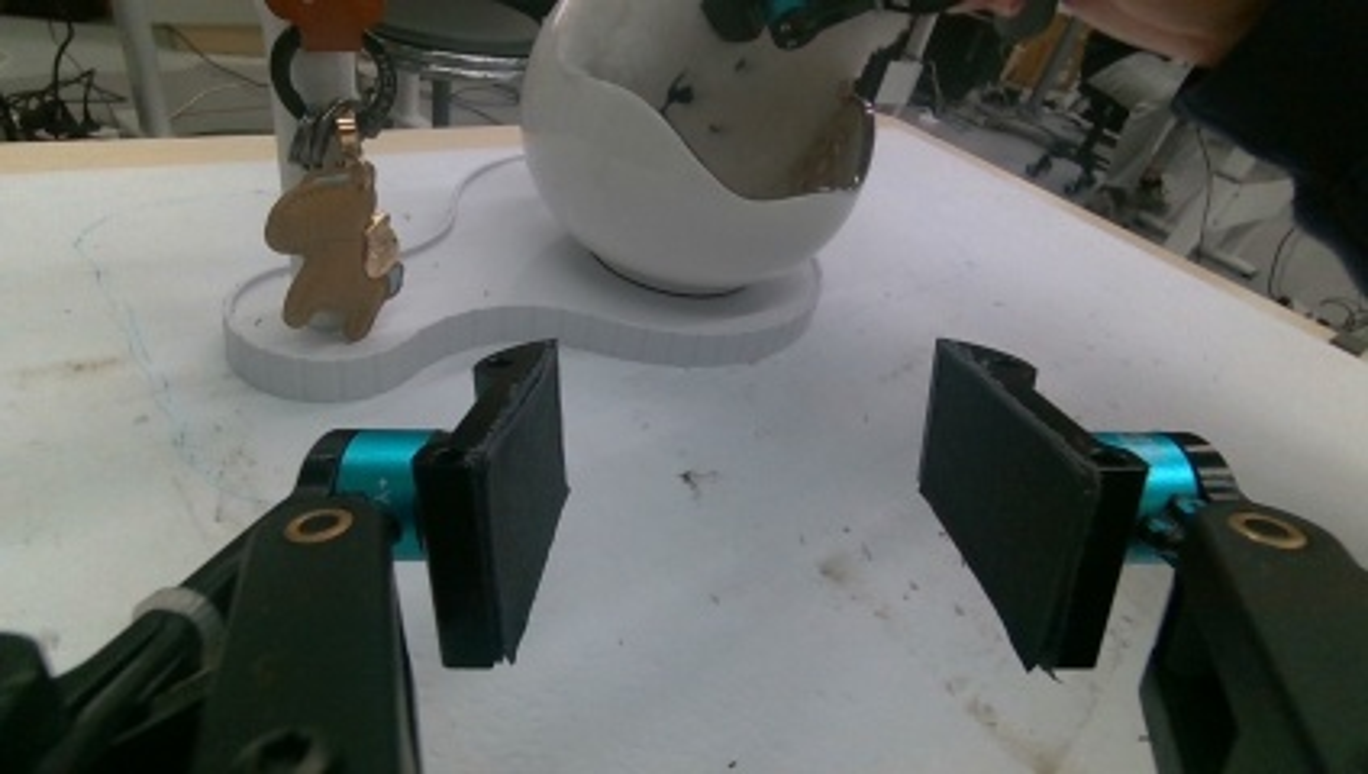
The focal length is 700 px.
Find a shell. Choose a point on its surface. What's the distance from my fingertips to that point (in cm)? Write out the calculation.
Where the fingertips would meet: at (744, 433), depth ≈ 11.4 cm
Shell: at (679, 195), depth ≈ 23.1 cm
Ahead = object depth - fingertip depth = 23.1 - 11.4 = 11.7 cm
Right of the fingertips ≈ -1.1 cm
Down from the fingertips ≈ -7.1 cm
Distance = √(ahead² + right² + down²) = √(11.7² + (-1.1)² + (-7.1)²) = 13.7 cm
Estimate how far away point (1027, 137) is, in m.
3.59
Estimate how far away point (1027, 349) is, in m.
0.35
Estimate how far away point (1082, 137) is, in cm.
337.0
